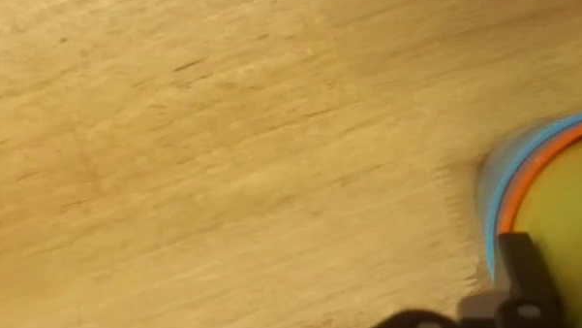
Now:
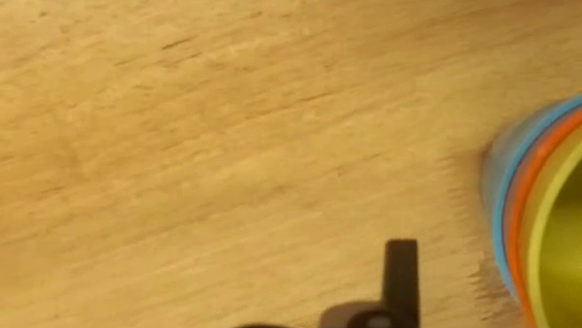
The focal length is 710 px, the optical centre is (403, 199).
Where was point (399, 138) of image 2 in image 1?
[398, 150]
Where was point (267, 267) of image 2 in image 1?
[276, 272]
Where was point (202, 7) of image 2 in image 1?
[212, 31]
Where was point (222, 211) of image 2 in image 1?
[233, 220]
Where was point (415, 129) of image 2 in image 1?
[413, 141]
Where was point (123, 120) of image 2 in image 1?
[139, 138]
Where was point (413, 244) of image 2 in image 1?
moved
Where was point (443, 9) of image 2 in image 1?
[437, 28]
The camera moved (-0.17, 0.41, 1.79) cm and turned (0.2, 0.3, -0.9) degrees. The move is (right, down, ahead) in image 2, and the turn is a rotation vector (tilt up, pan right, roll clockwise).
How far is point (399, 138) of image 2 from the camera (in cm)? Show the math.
In image 1: (398, 150)
Lens distortion: small
With the camera's turn undone = (398, 150) rotated by (-0.2, -0.3, 0.9) degrees = (395, 152)
Disparity in y = 152 - 138 = 14 px
Pixels from centre = 152 - 199 = -47 px
Depth = (focal length · move down - pixels from centre · move ahead) / disparity = (710 · 0.41 - (-47) · 1.79) / 14 = (291.1 - (-84.13)) / 14 = 375.23 / 14 = 26.8 cm
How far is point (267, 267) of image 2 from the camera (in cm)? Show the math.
In image 1: (276, 272)
Lens distortion: small
With the camera's turn undone = (276, 272) rotated by (-0.2, -0.3, 0.9) degrees = (271, 273)
Disparity in y = 273 - 267 = 6 px, too small to triangulate
Estimated depth ≈ 27.9 cm
